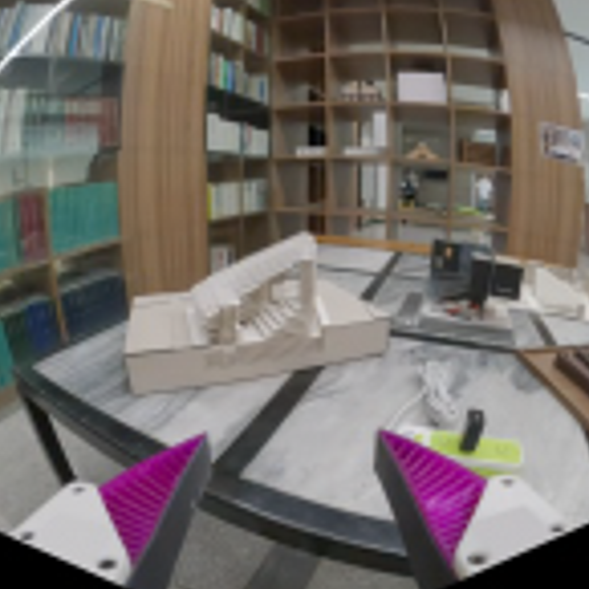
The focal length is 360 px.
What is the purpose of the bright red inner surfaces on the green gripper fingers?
The inner surfaces of the gripper fingers are magenta, and the fingers themselves are dark grey and white rather than green.
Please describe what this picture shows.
A gripper with two fingers faces a marbled table that holds a pale architectural model, a power strip and other items, with shelves of books in the background.
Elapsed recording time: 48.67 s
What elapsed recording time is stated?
The stated elapsed recording time is 48.67 seconds.
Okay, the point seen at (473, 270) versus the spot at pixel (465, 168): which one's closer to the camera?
The point seen at (473, 270) is closer.
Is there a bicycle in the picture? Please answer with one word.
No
